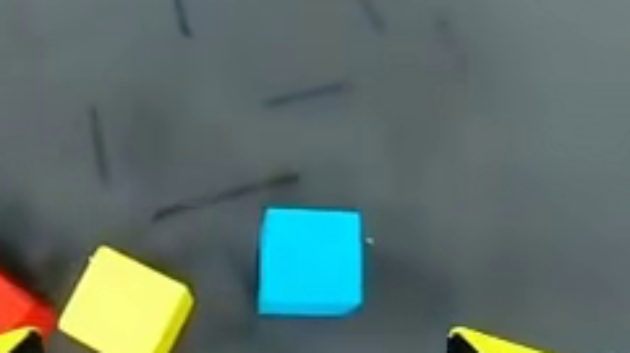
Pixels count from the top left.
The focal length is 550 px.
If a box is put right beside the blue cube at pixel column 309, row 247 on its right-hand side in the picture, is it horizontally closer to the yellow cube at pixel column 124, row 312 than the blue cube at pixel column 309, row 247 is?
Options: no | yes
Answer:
no
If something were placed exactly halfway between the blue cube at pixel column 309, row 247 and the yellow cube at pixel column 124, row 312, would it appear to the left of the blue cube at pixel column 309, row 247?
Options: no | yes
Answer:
yes
